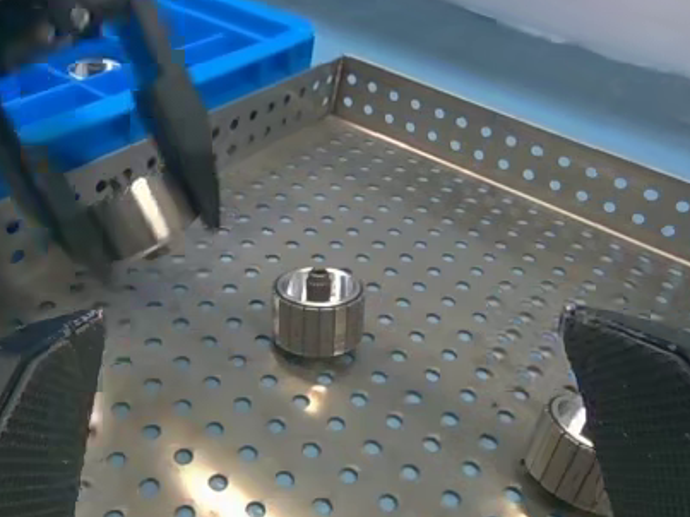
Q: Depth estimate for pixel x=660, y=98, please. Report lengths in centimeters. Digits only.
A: 58.1
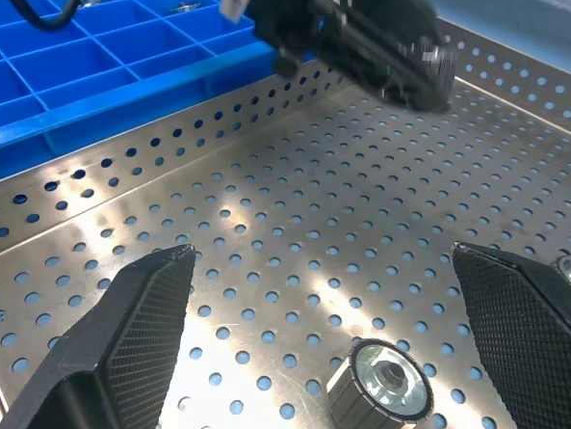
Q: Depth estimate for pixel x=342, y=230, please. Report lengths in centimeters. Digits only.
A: 24.0
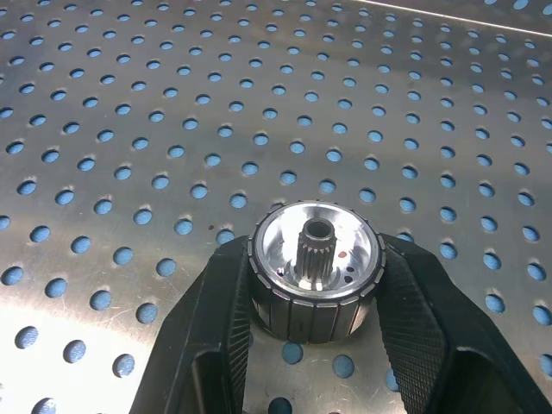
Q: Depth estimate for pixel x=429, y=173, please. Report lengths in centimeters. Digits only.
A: 14.8
